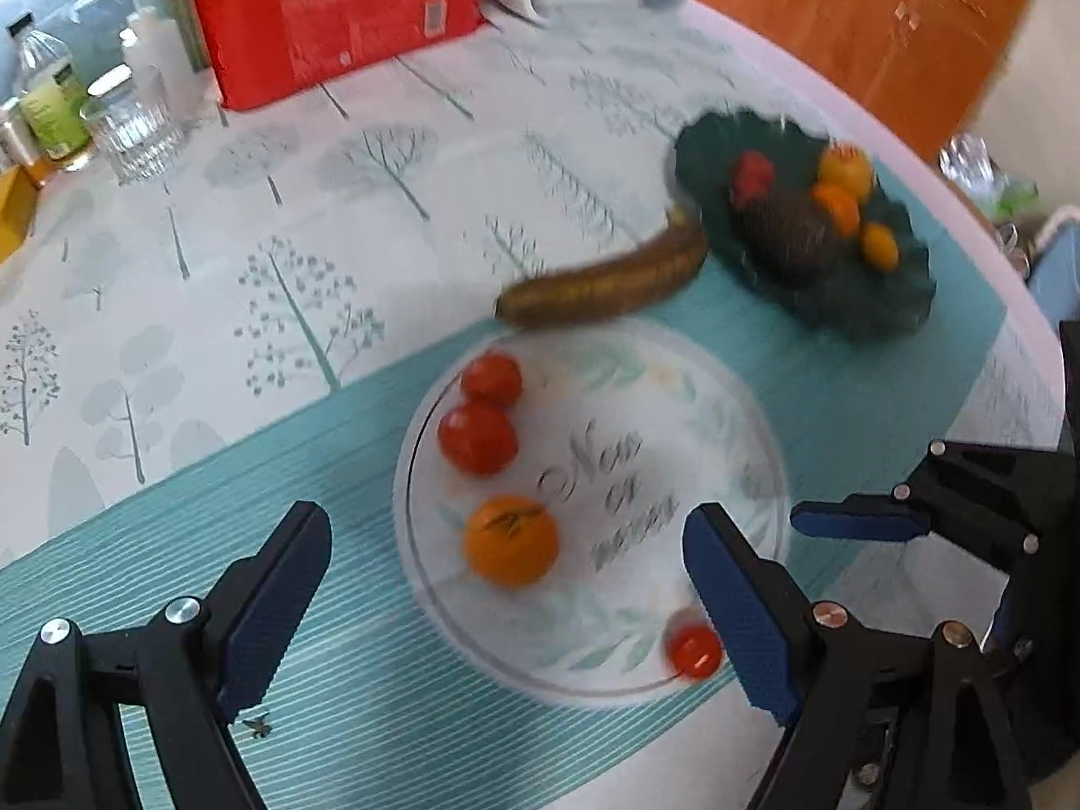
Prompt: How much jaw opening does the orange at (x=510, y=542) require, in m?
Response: 0.04

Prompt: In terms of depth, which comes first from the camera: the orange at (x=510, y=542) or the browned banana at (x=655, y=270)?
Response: orange

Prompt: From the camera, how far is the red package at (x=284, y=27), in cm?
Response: 32

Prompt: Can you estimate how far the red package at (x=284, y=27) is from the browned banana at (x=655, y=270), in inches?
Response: 14

